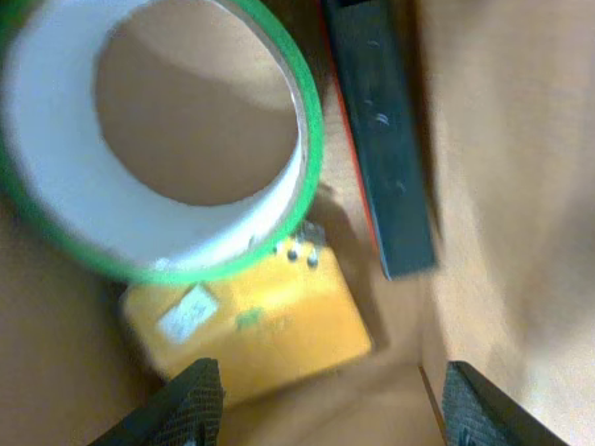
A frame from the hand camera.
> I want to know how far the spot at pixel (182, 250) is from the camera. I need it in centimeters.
~14.6cm
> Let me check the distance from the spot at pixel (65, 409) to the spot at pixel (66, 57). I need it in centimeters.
~10.7cm
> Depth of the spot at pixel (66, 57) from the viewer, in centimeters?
~13.2cm
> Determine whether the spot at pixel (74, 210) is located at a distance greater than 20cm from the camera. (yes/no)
No
